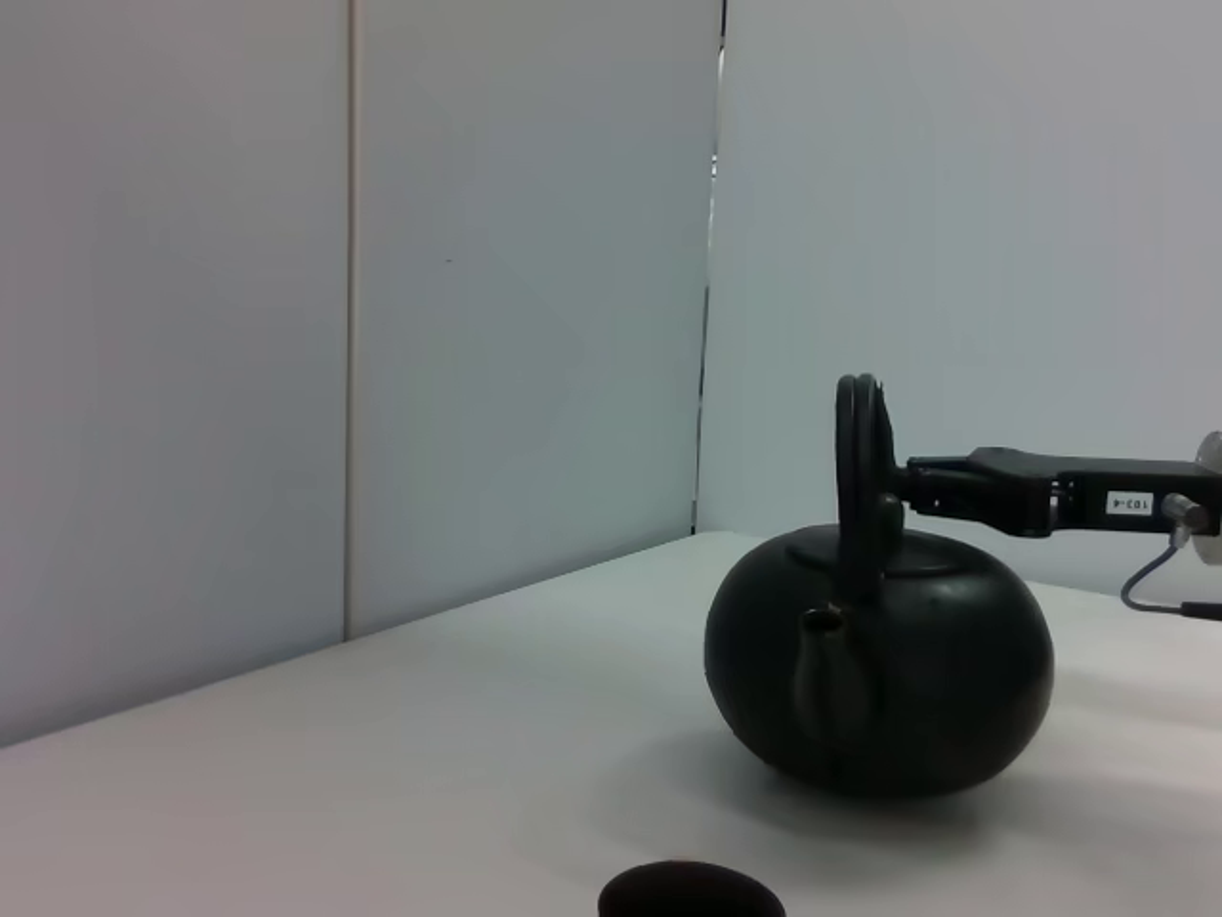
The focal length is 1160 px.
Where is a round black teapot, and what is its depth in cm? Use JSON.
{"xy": [881, 654], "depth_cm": 39.9}
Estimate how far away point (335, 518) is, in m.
0.62
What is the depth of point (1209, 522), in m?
0.43
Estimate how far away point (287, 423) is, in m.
0.58
